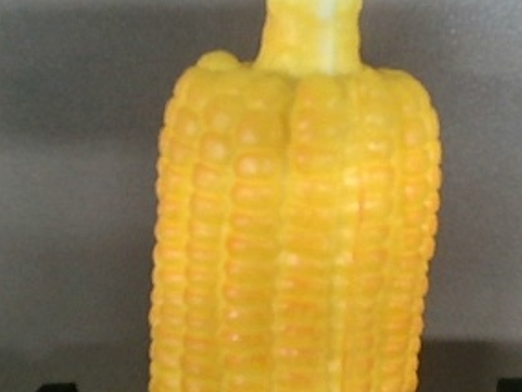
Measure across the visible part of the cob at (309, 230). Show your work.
True size ≈ 4.8 cm
Opposite edges: (155, 222), (435, 237)
Size in the image = √((435 - 155)² + (237 - 222)²) = 280 px
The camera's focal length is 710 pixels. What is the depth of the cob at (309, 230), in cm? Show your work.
Depth = focal length · true size / size in the image = 710 · 4.8 / 280 = 12.2 cm
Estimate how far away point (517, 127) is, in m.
0.15
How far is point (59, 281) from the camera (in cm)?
15.7
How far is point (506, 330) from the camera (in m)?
0.16
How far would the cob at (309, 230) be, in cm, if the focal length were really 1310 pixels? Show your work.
Depth = focal length · true size / size in the image = 1310 · 4.8 / 280 = 22.5 cm
